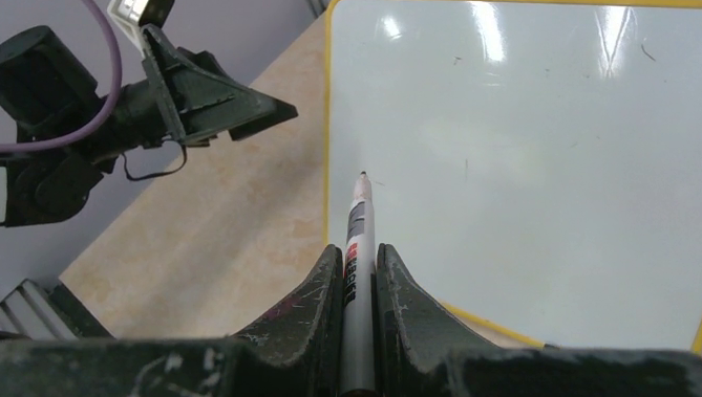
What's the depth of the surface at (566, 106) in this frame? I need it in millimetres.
322 millimetres
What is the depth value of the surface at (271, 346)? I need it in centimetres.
7.3 centimetres
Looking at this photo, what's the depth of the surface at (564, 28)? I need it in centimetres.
30.9 centimetres
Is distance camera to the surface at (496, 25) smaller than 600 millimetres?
Yes
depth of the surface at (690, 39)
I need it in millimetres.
265 millimetres
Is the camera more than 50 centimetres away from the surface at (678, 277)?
No
